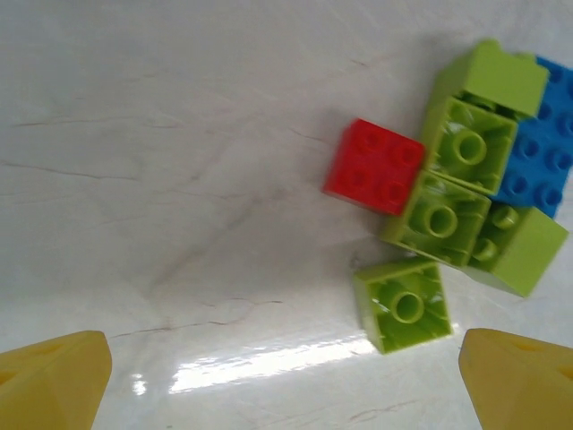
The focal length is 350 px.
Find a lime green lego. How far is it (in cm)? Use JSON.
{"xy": [400, 299], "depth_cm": 14.6}
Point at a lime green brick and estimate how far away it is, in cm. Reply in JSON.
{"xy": [517, 242], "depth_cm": 13.6}
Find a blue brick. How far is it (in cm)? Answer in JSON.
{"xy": [540, 161], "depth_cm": 14.7}
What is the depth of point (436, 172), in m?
0.141
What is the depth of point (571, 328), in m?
0.174
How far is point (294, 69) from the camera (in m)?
0.157
